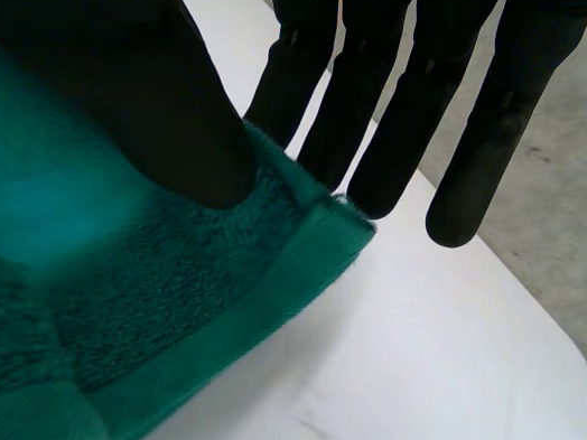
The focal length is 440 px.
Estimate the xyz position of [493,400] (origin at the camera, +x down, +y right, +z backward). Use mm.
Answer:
(128, 142, -302)

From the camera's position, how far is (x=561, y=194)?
18.01 inches

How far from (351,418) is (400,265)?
15.1 cm

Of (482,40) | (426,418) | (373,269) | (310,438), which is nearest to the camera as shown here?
(310,438)

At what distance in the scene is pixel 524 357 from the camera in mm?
378

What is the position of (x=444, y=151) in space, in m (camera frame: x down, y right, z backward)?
(-0.079, 0.174, -0.504)

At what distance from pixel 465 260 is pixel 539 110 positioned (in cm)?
17.5

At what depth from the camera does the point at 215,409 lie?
0.169 meters

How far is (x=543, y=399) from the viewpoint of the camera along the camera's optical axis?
1.162 ft

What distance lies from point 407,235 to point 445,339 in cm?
10.2

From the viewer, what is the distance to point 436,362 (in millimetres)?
284

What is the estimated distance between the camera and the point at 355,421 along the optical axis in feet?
0.682

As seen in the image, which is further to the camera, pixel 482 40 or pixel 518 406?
pixel 482 40

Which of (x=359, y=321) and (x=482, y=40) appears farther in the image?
(x=482, y=40)

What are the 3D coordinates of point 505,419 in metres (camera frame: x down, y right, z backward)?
(0.139, 0.148, -0.296)

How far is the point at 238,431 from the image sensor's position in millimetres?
168

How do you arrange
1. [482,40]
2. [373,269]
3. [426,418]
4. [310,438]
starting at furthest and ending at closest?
1. [482,40]
2. [373,269]
3. [426,418]
4. [310,438]

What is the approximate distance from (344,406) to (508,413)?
0.547ft

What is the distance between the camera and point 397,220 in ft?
1.272

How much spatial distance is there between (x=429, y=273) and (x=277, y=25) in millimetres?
348

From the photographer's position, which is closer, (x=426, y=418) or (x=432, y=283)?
(x=426, y=418)

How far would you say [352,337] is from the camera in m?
0.246

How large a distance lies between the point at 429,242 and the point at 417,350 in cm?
14.7
